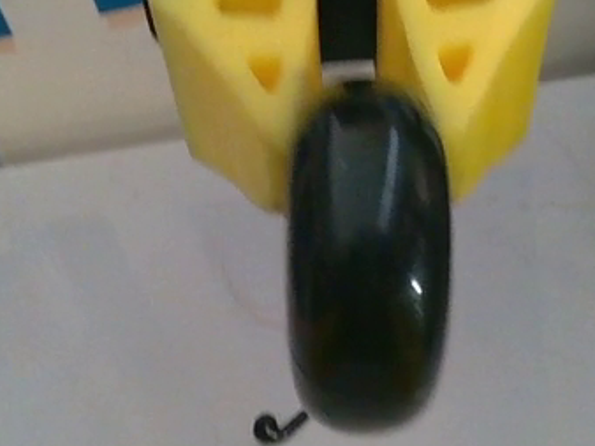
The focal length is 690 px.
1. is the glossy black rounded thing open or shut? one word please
shut
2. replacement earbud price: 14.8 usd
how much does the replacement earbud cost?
14.8 usd
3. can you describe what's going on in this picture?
a shiny black rounded object is right in front of the camera, between two yellow gripper fingers. below it there's a pale surface with a small black thing that looks like an earbud, and a bit of blue shows in the top left corner.
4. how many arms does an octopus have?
an octopus has eight arms.
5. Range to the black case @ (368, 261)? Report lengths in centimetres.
Around 8.1 centimeters
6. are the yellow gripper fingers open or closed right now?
they're closed around the black object.
